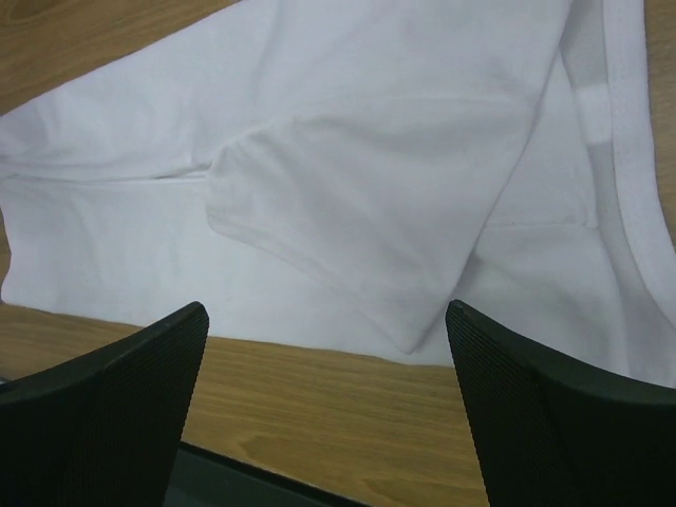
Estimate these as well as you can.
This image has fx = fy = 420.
[request] What is the depth value of point (262,341)?
(1) 11.6 inches (2) 7.5 inches
[reply] 1
[request] What's farther from the viewpoint: point (480,394) or point (116,19)?
(1) point (116,19) (2) point (480,394)
[reply] 1
[request] In the actual world, point (262,341) is how far from point (166,353)?
(1) 7.3 inches (2) 4.5 inches (3) 2.8 inches (4) 1.8 inches
[reply] 1
[request] How far away does point (166,353) sit from the point where this was shot?
(1) 2.3 inches (2) 4.5 inches
[reply] 2
[request] How far into the scene is point (216,110), counting from the camera?
(1) 15.7 inches (2) 22.2 inches (3) 31.3 inches (4) 11.1 inches
[reply] 4
[request] Is point (285,255) further back in the scene than point (558,19)?
(1) Yes (2) No
[reply] 1
